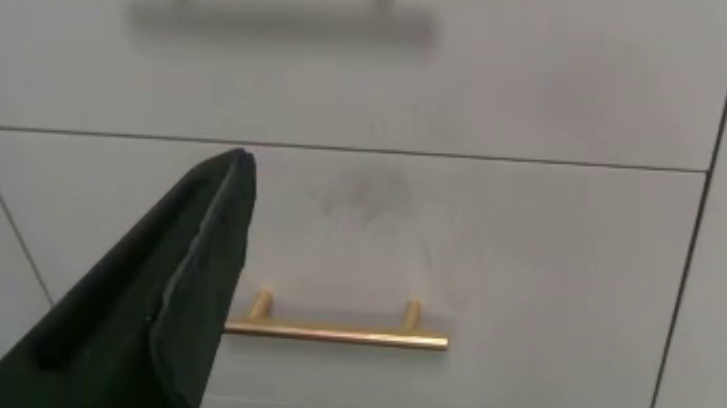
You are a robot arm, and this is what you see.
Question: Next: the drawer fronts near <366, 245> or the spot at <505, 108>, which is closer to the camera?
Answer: The spot at <505, 108>

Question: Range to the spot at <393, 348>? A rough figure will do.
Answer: About 46 cm

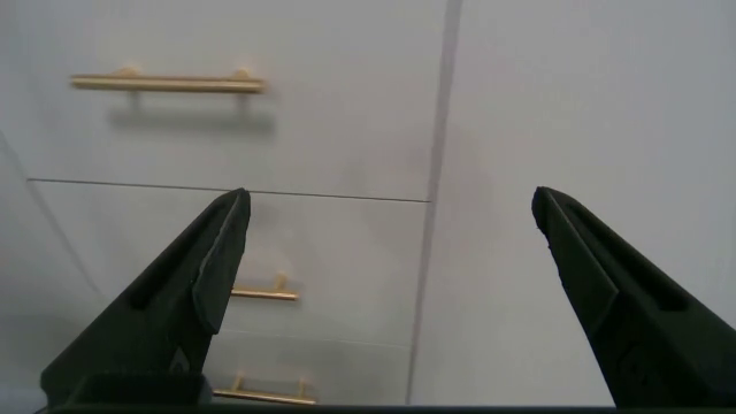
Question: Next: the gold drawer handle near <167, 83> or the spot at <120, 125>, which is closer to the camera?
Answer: The gold drawer handle near <167, 83>

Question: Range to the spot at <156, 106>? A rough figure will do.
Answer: About 30 cm

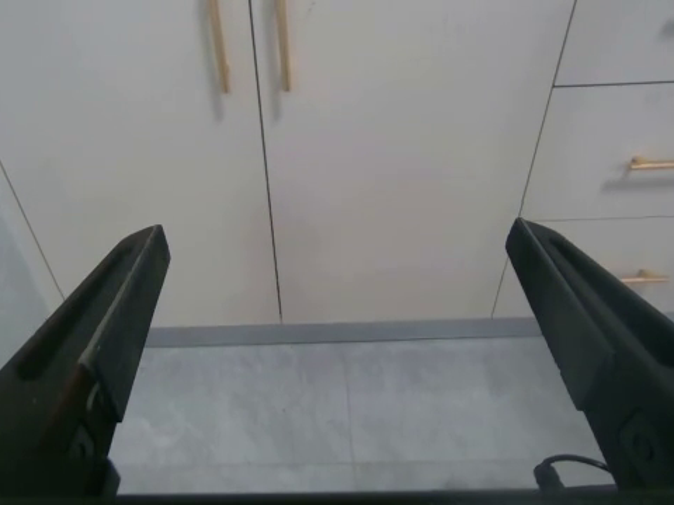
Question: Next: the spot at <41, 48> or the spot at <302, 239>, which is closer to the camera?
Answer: The spot at <41, 48>

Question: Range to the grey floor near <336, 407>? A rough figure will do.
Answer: About 88 cm

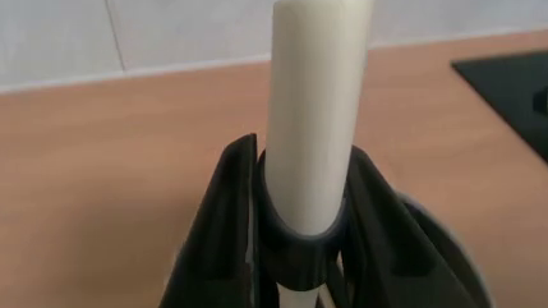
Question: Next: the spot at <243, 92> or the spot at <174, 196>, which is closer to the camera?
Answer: The spot at <174, 196>

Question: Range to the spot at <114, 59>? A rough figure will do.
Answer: About 62 cm

